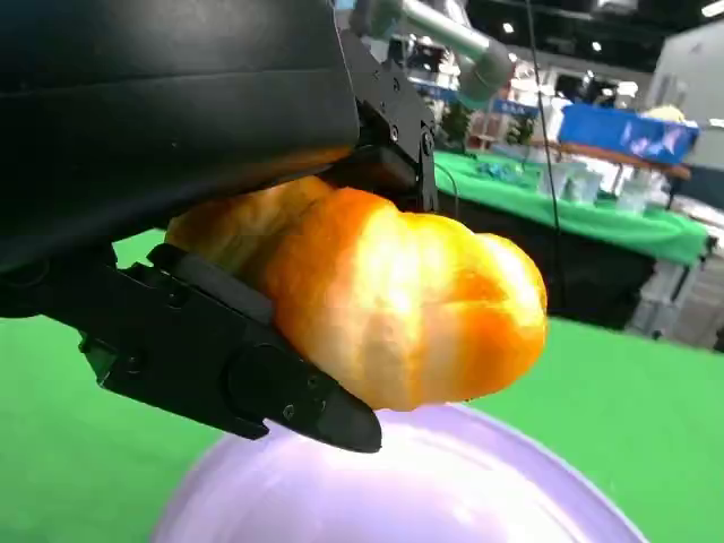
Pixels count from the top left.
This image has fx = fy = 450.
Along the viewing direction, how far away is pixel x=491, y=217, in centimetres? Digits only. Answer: 82.7
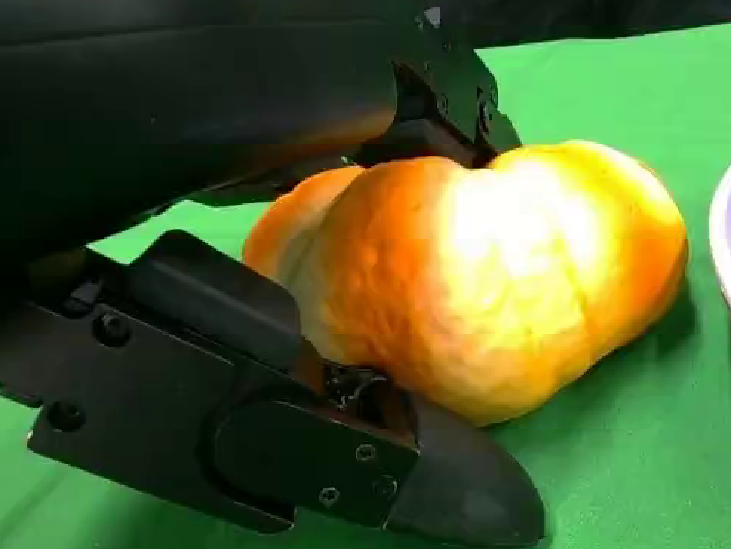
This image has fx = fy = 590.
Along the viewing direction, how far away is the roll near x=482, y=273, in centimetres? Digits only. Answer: 9.9
